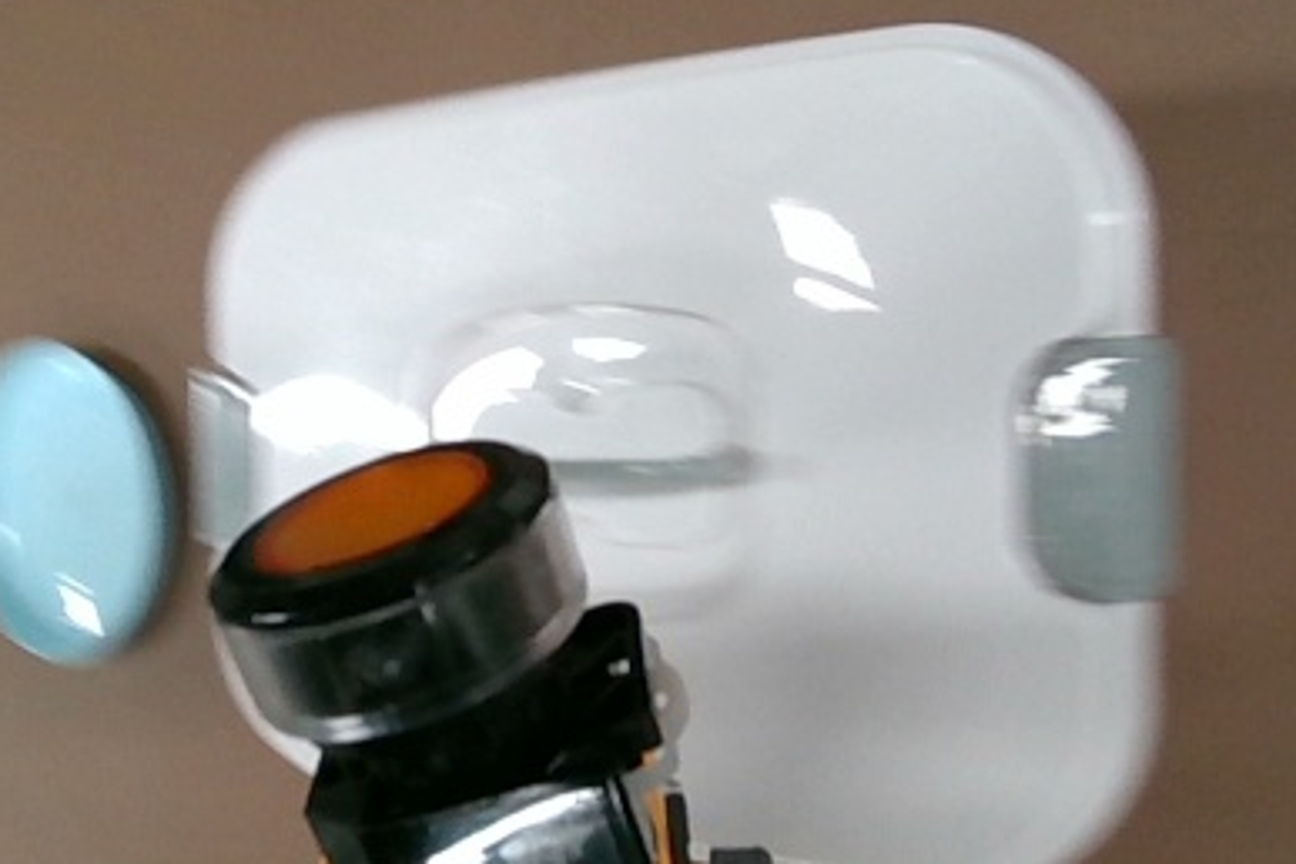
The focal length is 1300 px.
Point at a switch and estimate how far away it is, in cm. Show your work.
Position in the image: (390, 587)
Opposite edges: (231, 660), (567, 526)
Apparent span = sqrt((567 - 231)**2 + (660 - 526)**2) = 362 px
True span ~ 3.7 cm
Depth = focal length * true span / apparent span = 1300 * 3.7 / 362 = 13.3 cm
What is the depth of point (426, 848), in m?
0.129
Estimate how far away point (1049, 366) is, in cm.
32.8
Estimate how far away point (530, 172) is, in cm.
41.2
